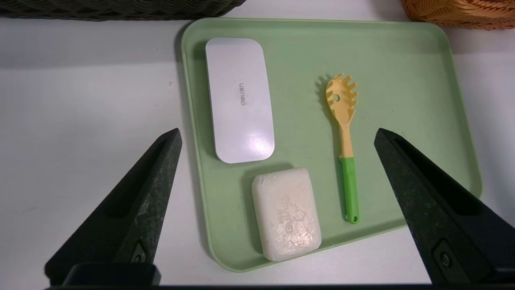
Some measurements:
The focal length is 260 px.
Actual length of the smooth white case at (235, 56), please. 5.1 in.
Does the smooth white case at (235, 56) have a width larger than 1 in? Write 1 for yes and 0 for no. 1
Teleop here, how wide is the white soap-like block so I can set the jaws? 2.4 in.
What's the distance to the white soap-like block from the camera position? 10.1 in.
